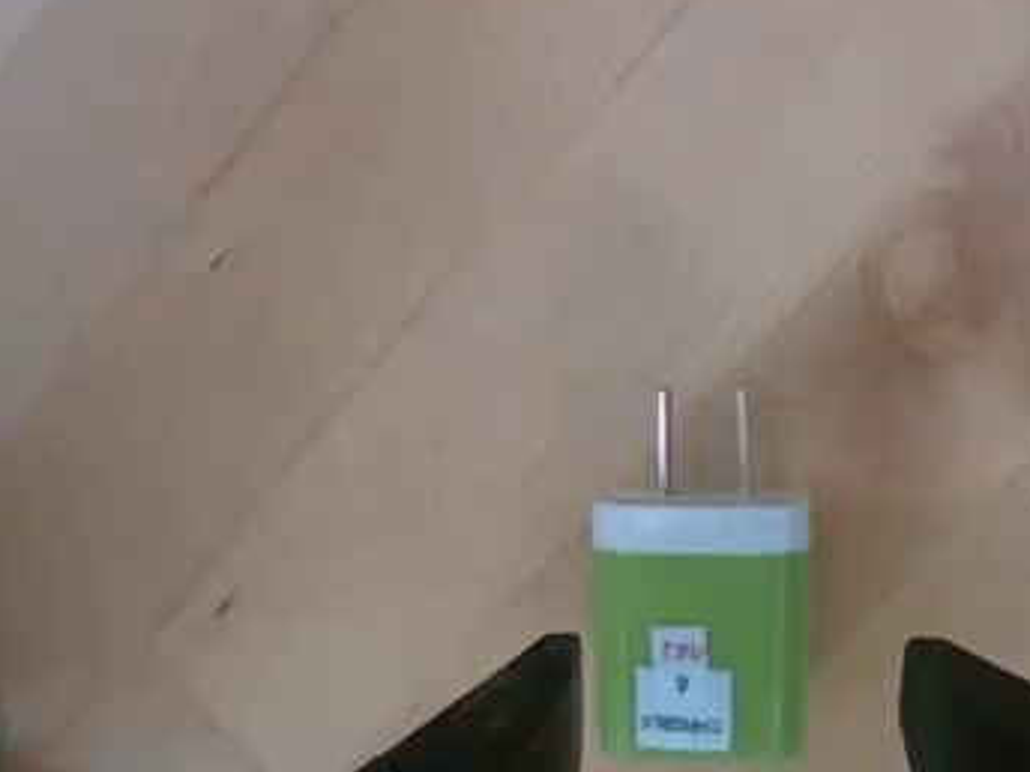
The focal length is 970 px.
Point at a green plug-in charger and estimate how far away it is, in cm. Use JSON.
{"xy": [699, 558], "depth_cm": 13.0}
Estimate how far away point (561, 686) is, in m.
0.091
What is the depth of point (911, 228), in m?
0.155
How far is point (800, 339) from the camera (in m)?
0.159
